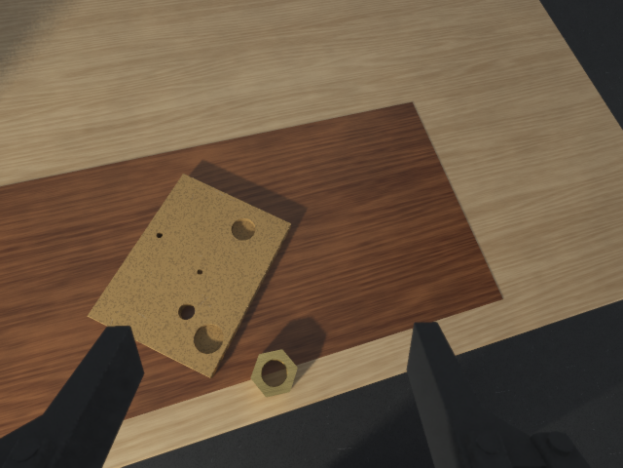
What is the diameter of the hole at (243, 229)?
25 mm

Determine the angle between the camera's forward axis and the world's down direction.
21°

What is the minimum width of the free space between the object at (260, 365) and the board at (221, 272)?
31 mm

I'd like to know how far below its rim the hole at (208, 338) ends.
7 mm

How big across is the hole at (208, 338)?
28 mm

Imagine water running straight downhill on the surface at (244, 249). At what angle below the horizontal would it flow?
0°

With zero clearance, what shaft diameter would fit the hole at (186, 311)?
16 mm

